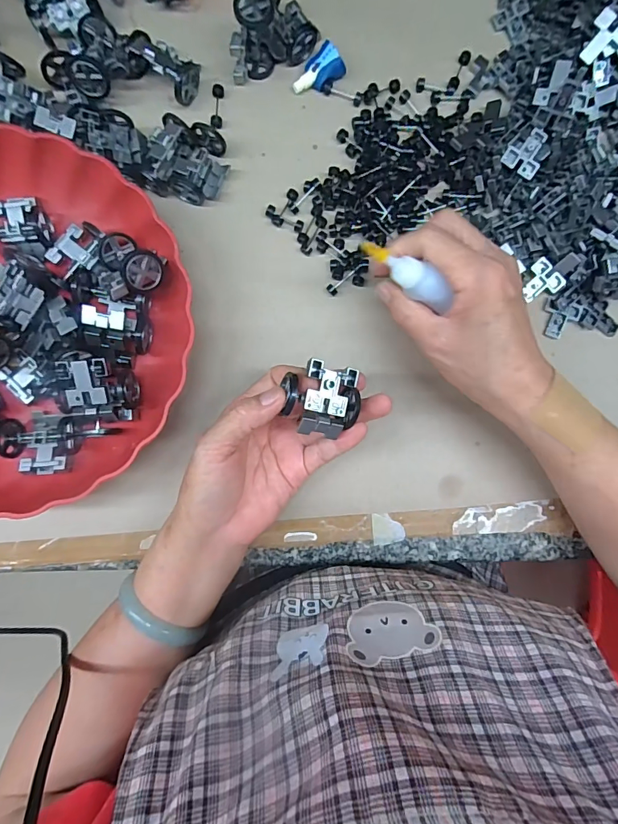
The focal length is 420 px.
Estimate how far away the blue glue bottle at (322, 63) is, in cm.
32.8
